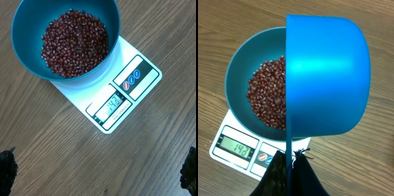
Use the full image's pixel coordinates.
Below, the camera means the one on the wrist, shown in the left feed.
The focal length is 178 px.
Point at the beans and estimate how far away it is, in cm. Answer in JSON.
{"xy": [74, 44], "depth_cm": 30.4}
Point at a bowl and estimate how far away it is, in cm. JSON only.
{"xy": [25, 37], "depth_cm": 29.5}
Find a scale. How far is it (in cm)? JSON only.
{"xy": [117, 89], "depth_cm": 32.1}
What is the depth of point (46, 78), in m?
0.251
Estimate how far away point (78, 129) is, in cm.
33.9
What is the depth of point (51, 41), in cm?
31.3
